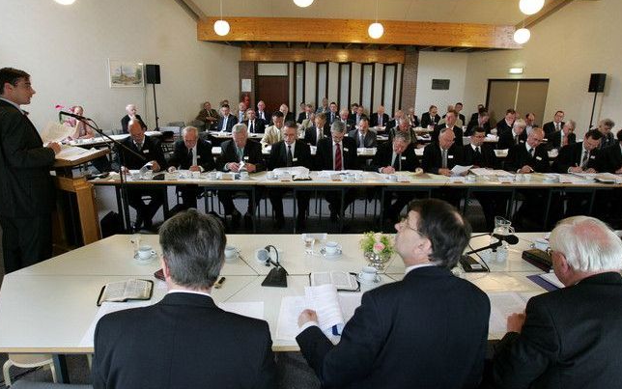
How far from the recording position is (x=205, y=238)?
1285mm

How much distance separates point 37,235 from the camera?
3021 mm

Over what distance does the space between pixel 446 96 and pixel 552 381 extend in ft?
46.0

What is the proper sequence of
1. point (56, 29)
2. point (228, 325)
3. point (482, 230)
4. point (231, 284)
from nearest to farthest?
point (228, 325) → point (231, 284) → point (482, 230) → point (56, 29)

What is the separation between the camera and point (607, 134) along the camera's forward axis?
674 cm

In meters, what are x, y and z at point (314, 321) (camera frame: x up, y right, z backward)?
(-0.55, 0.01, -1.76)

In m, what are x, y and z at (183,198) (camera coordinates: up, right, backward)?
(-0.05, -1.66, -5.30)

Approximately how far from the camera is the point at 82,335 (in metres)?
1.74

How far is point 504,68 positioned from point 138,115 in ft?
34.0

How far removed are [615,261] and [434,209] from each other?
637 millimetres

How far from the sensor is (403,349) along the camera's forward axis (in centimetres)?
131

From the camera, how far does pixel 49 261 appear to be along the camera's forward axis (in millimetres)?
2453

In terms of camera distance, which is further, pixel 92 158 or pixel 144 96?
pixel 144 96

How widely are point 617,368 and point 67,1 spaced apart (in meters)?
6.14

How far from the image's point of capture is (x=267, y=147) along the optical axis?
729 centimetres

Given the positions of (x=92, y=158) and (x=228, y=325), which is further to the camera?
(x=92, y=158)

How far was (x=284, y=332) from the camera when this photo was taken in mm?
1805

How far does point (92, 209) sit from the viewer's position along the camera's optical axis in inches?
120

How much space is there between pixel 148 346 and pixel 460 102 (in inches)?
576

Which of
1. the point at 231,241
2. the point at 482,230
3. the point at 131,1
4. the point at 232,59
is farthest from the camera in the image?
the point at 232,59

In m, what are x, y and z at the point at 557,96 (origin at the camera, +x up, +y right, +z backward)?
(2.45, 6.14, -10.28)

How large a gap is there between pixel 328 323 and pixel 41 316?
133 centimetres

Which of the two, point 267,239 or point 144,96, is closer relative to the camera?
point 267,239
